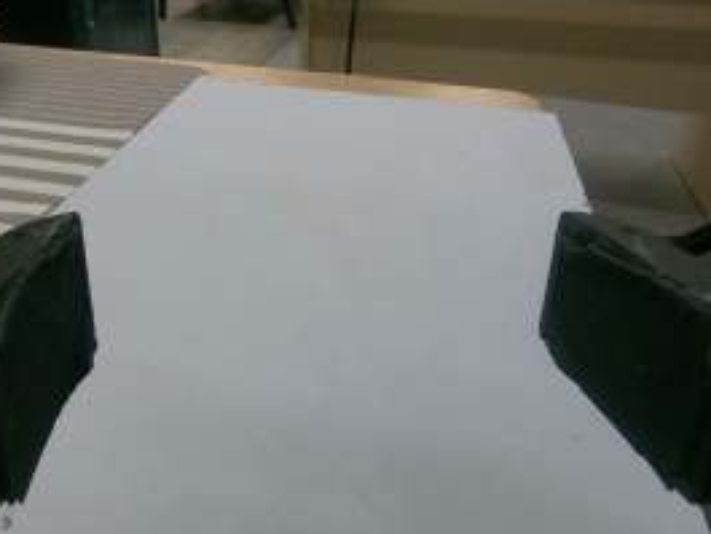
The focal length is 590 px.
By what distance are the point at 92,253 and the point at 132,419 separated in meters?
0.093

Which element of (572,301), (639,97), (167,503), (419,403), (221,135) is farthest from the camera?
(639,97)

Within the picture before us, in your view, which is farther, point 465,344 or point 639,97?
point 639,97

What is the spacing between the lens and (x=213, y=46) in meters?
2.843

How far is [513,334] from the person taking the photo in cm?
21.7

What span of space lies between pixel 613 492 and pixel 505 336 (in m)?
0.061

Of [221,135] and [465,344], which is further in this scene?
[221,135]

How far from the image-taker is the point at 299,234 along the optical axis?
0.257 m

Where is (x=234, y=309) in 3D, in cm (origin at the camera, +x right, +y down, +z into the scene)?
(-4.5, 1.6, 21.3)

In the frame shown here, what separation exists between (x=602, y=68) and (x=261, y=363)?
1451 mm

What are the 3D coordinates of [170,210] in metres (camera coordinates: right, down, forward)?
(-0.087, -0.026, 0.264)

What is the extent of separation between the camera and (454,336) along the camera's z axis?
212 millimetres

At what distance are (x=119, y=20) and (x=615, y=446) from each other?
74.47 inches

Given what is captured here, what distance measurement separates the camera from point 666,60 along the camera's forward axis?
1398 mm

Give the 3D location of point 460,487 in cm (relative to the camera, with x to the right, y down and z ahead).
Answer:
(2.7, 5.9, 16.3)

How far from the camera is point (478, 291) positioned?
0.236 meters

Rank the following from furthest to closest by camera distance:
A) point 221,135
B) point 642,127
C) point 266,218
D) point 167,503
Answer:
point 642,127 → point 221,135 → point 266,218 → point 167,503

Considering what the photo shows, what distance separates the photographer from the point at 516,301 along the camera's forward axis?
0.759 feet

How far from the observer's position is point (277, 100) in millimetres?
389

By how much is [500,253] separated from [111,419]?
0.170 meters

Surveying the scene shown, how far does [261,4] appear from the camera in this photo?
11.845 feet

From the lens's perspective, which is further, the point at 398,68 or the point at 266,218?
the point at 398,68

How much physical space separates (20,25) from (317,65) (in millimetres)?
738
